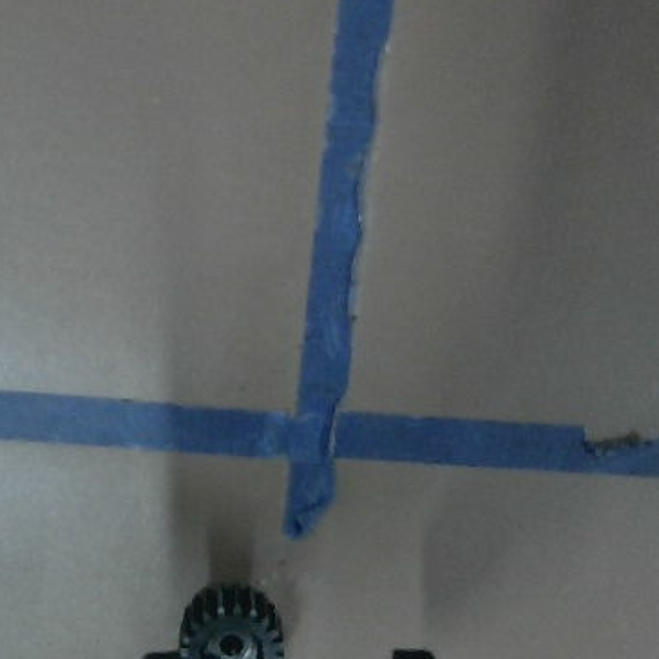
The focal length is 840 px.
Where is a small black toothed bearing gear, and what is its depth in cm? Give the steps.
Location: (230, 625)
Endpoints: (180, 640), (283, 640)
Apparent span = 283 - 180 = 103 px
Physical span ≈ 2.1 cm
Distance from the camera = focal length × physical span / apparent span = 840 × 2.1 / 103 = 17.1 cm
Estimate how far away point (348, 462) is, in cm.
17.4
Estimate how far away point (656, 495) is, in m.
0.178
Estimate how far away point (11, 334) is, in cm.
16.5
